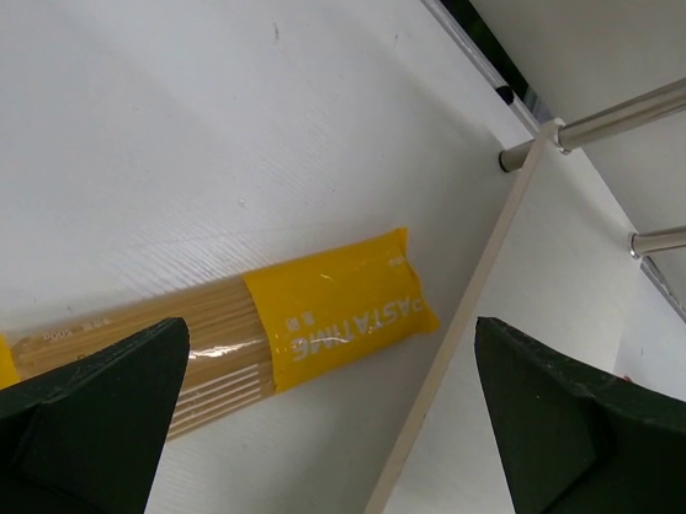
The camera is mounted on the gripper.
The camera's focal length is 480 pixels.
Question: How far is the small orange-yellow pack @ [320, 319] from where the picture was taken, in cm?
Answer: 33.1 cm

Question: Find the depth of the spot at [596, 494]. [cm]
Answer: 7.8 cm

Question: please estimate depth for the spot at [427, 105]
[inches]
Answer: 18.6 in

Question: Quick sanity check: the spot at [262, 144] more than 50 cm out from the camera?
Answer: no

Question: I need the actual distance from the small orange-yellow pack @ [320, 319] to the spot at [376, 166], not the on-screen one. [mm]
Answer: 155 mm

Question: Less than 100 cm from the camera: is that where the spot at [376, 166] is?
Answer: yes

